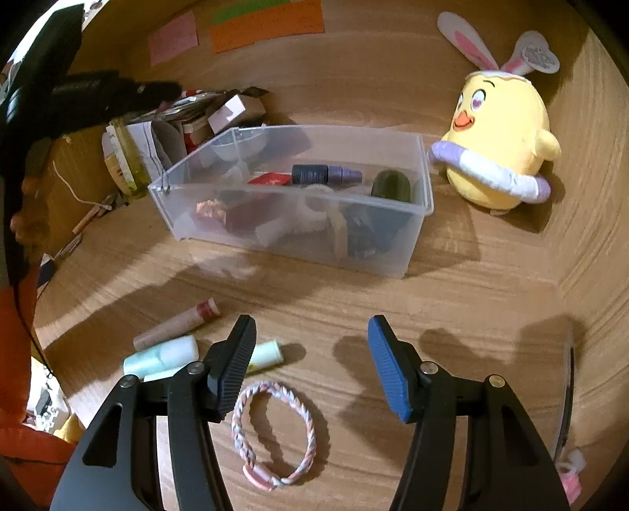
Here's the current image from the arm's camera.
> Say which is nearer to the lens: the mint tube at (161, 360) or the dark green bottle at (390, 187).
mint tube
> Along the viewing direction, how far away is the purple-capped tube at (326, 173) (centimeters)? No need to be exact.
28
> Guess how far the pale green tube at (267, 353) is from the lens. Give it in centimeters. No need to be exact.
15
> Estimate the extra distance from the camera to point (308, 254) compared with point (173, 320). Give it in centimeters. No need to be exact.
4
